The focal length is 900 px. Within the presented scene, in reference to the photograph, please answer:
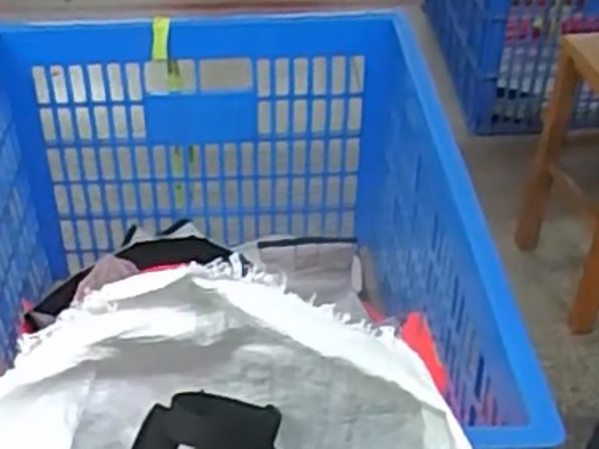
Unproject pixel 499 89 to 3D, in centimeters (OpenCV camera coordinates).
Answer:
(45.0, -30.3, 210.2)

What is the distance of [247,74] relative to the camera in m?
1.326

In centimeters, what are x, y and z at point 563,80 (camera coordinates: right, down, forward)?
(46.2, -25.2, 164.6)

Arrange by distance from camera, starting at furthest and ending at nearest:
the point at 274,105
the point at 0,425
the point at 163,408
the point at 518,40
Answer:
the point at 518,40 > the point at 274,105 > the point at 163,408 > the point at 0,425

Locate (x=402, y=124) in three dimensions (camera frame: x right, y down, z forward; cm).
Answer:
(15.4, -15.0, 139.2)

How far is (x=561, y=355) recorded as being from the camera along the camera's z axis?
1.550m

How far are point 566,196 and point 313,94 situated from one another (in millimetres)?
641

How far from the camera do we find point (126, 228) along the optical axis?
147.9 centimetres

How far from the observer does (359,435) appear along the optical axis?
670 millimetres

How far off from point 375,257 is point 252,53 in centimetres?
37.2

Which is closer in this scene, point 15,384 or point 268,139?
point 15,384

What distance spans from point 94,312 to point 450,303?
0.533m

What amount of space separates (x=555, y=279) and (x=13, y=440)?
4.226 feet

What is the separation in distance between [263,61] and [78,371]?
0.765m

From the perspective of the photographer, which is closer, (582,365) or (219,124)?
(219,124)

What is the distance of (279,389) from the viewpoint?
675mm

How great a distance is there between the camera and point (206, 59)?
1.316m

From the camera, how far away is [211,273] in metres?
0.612

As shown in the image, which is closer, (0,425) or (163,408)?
(0,425)

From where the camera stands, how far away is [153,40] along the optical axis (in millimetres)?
1280

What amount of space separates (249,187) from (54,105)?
1.086 feet

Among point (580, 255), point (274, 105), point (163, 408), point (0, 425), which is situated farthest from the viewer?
point (580, 255)

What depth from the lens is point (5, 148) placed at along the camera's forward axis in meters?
1.257
